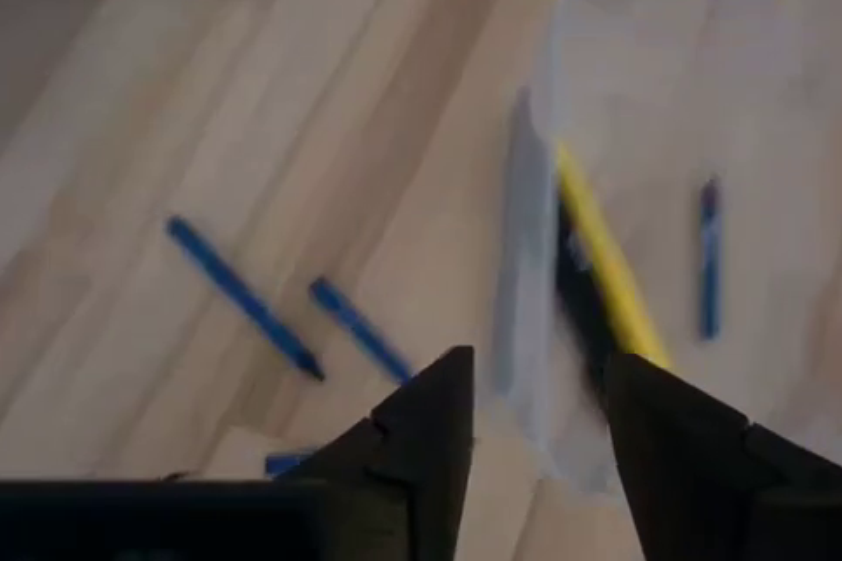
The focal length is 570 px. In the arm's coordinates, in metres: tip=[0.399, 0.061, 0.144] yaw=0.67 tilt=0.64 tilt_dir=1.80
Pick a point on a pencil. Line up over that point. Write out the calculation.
Pencil: at (283, 338)
Going straight down, the gripper lands at: (418, 397)
Gap right in the image: about -0.059 m
Gap up in the image: about 0.022 m
Image right, in the arm's axes = (cos(yaw), sin(yaw)) = (cos(0.67), sin(0.67)) = (0.784, 0.621)
Image up, in the arm's axes = (-sin(yaw), cos(yaw)) = (-0.621, 0.784)
Move = gap right * image right + gap up * image up = -0.059 * (0.784, 0.621) + 0.022 * (-0.621, 0.784) = (-0.060, -0.019) m
Goal = tip + move = (0.399, 0.061) + (-0.060, -0.019) = (0.339, 0.042) m
Length of the move = sqrt((-0.060)^2 + (-0.019)^2) = 0.063 m
Lined up to begin with (within 0.02 m)? 0.063 >= 0.02, so no
